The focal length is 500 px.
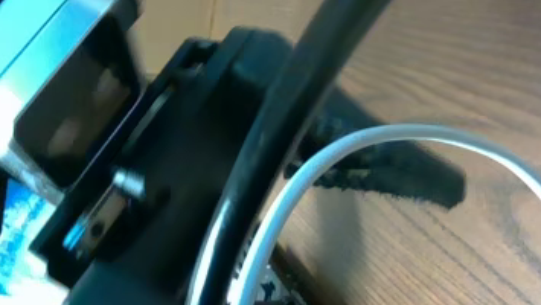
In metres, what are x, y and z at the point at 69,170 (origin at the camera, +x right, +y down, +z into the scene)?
(-0.054, 0.005, 0.127)

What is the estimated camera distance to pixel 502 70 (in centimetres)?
31.3

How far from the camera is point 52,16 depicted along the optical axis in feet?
0.342

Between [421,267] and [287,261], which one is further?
[287,261]

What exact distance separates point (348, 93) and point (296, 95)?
0.405m

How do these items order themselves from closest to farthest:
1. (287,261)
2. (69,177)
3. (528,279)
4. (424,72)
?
(69,177) < (528,279) < (424,72) < (287,261)

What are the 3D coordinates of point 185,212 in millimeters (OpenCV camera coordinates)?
(-27, 19, 154)

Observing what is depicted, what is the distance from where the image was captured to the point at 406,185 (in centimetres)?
15.2

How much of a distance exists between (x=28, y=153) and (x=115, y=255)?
0.175 ft

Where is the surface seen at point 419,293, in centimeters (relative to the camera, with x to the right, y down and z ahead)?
(10.2, 9.9, 35.7)

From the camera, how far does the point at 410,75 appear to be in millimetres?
386

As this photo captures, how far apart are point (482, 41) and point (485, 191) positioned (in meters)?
0.091

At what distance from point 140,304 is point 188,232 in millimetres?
27

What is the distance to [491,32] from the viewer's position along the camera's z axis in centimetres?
32.2

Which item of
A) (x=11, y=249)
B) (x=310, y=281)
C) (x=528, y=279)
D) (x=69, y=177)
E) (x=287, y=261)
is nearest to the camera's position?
(x=69, y=177)

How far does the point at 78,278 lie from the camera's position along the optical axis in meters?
0.149

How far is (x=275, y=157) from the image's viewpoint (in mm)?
68

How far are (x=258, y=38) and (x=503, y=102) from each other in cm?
19.6

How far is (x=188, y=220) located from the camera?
0.504ft

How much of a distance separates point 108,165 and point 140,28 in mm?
749

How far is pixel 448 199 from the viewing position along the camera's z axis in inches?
5.90

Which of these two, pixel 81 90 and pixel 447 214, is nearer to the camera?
pixel 81 90
